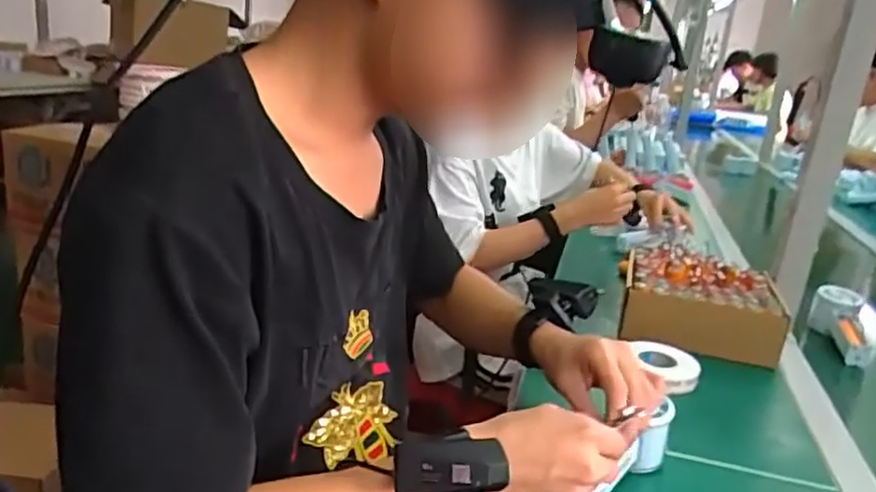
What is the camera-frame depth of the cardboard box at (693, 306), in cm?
88.0
